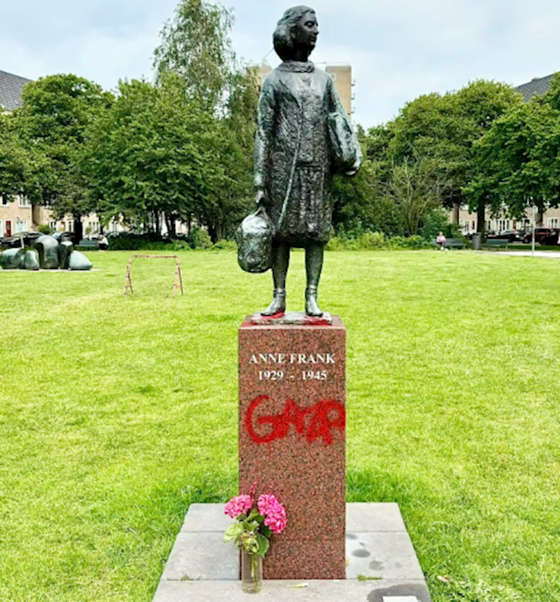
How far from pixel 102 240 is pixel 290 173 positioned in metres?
38.8

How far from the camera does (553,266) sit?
24938 mm

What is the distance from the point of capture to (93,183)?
1492 inches

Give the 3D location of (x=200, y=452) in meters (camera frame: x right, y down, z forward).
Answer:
(-0.75, 1.41, 6.45)

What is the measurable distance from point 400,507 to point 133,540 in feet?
6.54

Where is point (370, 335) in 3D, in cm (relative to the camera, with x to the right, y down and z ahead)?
(152, 59, 1162)

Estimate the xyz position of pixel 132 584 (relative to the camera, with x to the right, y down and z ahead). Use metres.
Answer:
(-0.90, 1.74, 4.23)

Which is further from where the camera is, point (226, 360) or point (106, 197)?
point (106, 197)

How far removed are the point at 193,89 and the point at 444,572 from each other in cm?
3820

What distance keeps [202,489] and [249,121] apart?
37.0m

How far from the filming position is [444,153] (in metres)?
44.4

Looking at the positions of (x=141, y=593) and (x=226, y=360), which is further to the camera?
(x=226, y=360)

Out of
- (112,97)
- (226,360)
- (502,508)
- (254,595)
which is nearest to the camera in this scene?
(254,595)

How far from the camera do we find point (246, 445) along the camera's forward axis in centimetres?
416

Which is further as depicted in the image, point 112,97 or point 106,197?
point 112,97

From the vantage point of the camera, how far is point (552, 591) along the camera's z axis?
13.5 ft

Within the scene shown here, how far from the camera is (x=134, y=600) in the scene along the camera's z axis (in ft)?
13.3

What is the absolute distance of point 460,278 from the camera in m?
20.7

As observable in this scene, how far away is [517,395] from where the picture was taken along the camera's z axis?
812cm

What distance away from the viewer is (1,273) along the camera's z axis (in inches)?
940

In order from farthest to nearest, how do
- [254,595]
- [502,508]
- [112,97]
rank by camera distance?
[112,97], [502,508], [254,595]

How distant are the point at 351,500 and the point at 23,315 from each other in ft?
35.1

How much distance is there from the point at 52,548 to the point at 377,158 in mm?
49021
